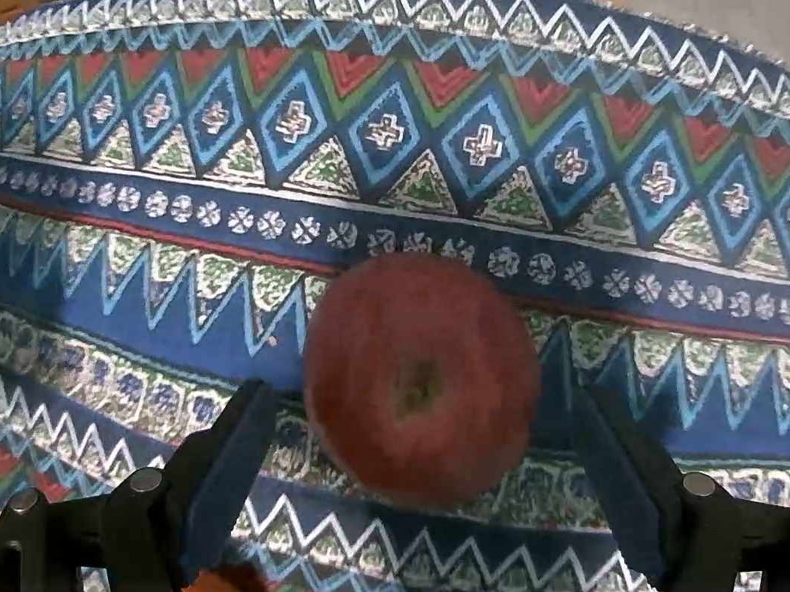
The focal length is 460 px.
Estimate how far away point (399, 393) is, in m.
0.10
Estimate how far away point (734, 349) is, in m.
0.15
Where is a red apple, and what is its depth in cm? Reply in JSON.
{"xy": [422, 374], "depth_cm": 10.5}
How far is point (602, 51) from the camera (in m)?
0.16
